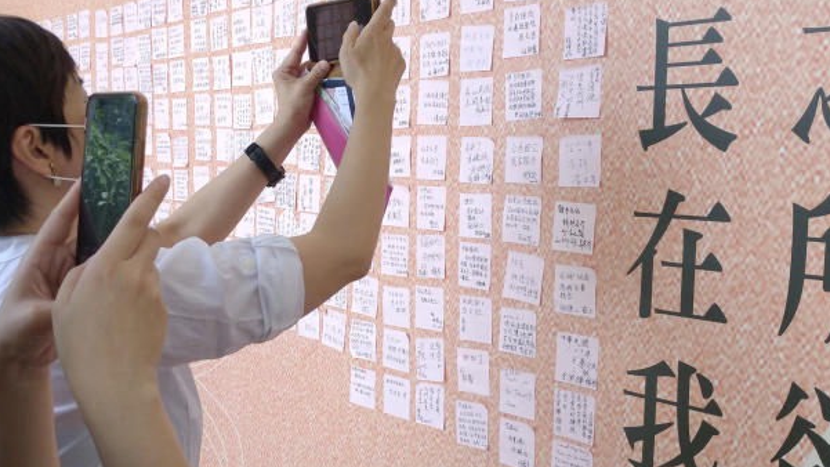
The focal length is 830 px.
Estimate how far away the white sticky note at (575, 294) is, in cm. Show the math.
Edges: (575, 266), (575, 315)
True span ≈ 6.1 cm
Span in pixels = 315 − 266 = 49 px
Depth = focal length × true span / span in pixels = 830 × 6.1 / 49 = 103.3 cm
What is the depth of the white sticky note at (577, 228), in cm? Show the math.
Edges: (574, 202), (574, 253)
True span ≈ 6.2 cm
Span in pixels = 253 − 202 = 51 px
Depth = focal length × true span / span in pixels = 830 × 6.2 / 51 = 100.9 cm
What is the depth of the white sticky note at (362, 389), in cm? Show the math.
Edges: (363, 367), (362, 407)
True span ≈ 6.4 cm
Span in pixels = √((363 − 362)² + (407 − 367)²) = 40 px
Depth = focal length × true span / span in pixels = 830 × 6.4 / 40 = 132.8 cm
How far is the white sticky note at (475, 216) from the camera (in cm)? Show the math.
Edges: (475, 193), (475, 238)
True span ≈ 6.2 cm
Span in pixels = 238 − 193 = 45 px
Depth = focal length × true span / span in pixels = 830 × 6.2 / 45 = 114.4 cm
